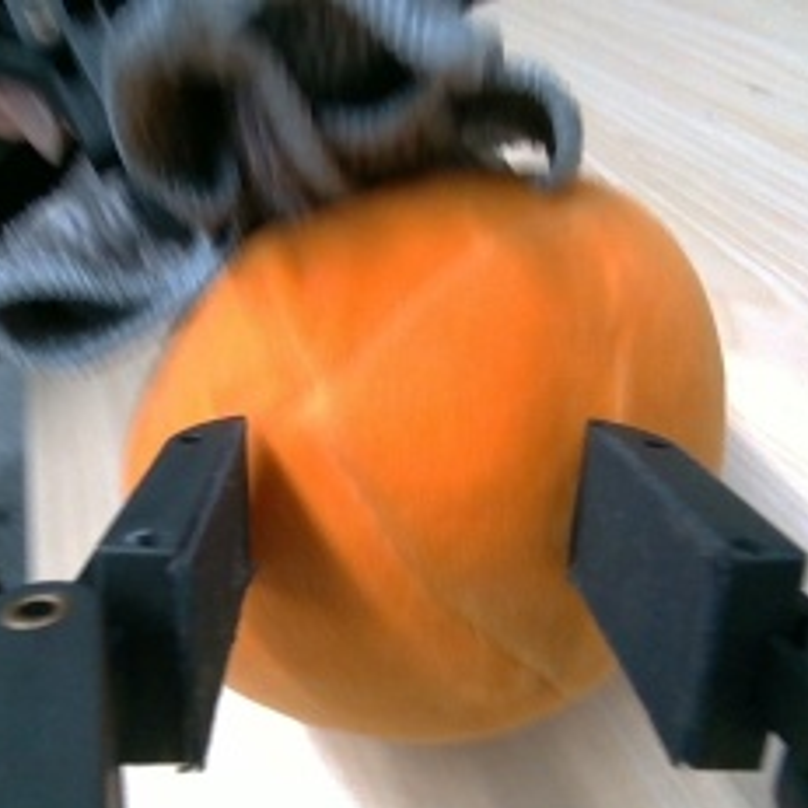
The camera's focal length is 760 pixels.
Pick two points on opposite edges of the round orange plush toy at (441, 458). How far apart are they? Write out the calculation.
True span ≈ 9.0 cm
Edge pixels: (352, 200), (532, 719)
Span in the image = √((532 - 352)² + (719 - 200)²) = 549 px
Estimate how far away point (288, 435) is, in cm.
9.6
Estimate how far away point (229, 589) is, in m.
0.086
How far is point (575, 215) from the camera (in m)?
0.119
